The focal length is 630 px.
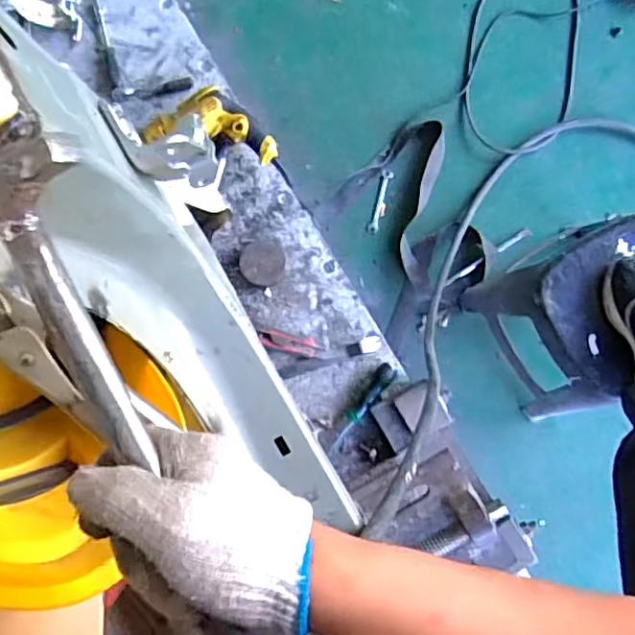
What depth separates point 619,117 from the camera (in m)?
1.622

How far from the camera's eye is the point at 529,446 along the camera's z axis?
5.175 feet

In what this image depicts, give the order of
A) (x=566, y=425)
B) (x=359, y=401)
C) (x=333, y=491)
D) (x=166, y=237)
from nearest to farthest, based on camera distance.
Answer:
(x=166, y=237)
(x=333, y=491)
(x=359, y=401)
(x=566, y=425)

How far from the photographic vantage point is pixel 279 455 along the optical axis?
25.24 inches

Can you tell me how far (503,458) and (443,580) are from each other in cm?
136.9

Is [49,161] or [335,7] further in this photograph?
[335,7]

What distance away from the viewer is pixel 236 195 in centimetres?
114.9

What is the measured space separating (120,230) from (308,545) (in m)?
0.314

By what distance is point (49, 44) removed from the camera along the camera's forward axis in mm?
1168

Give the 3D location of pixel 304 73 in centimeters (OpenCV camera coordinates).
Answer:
(-3.6, -67.0, 172.3)

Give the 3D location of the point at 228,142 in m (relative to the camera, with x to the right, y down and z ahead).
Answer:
(-0.159, -0.314, 1.124)

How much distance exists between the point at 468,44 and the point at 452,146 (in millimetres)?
280

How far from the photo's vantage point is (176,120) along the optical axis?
1.102 metres

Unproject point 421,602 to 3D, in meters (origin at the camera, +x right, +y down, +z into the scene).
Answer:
(0.050, 0.138, 0.304)

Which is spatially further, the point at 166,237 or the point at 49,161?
the point at 166,237

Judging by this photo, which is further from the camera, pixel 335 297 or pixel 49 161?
pixel 335 297

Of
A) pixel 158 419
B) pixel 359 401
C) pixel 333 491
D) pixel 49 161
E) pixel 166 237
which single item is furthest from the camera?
pixel 359 401

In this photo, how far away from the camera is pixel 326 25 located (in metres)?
1.702

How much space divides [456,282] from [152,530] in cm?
139.5

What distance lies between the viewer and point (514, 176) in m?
1.649

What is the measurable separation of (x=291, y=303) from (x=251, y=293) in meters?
0.074

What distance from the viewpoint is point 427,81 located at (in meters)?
1.662

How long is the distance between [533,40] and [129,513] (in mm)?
1733
